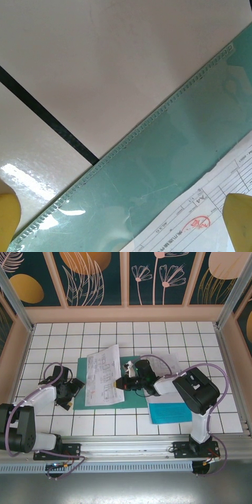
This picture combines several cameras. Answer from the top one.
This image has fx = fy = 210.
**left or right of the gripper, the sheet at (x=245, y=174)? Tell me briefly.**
Measured against the claw, the sheet at (x=245, y=174) lies right.

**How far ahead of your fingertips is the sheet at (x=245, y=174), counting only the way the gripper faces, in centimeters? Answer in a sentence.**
The sheet at (x=245, y=174) lies ahead of the gripper tips, along the gripper axis, by 4.2 centimeters.

